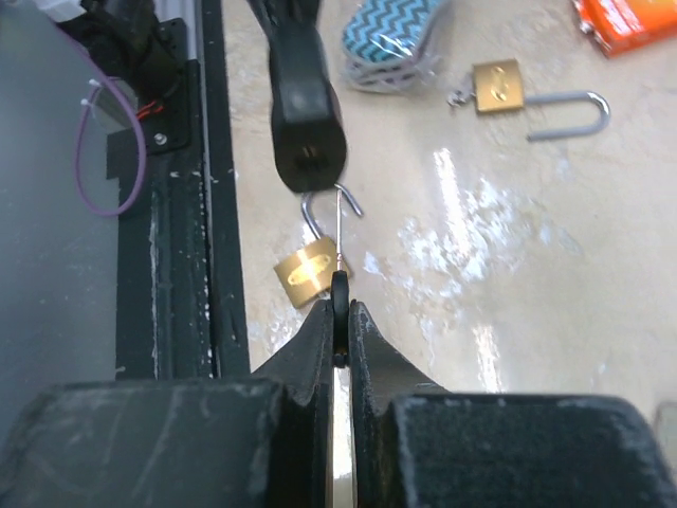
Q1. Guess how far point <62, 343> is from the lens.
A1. Around 46.8 cm.

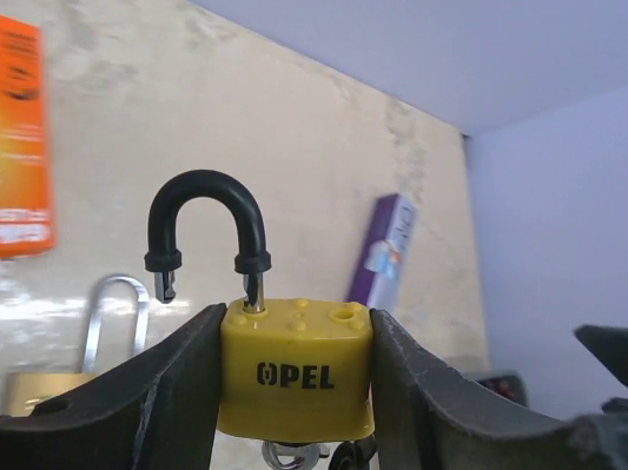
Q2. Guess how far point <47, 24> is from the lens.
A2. Around 39.0 cm.

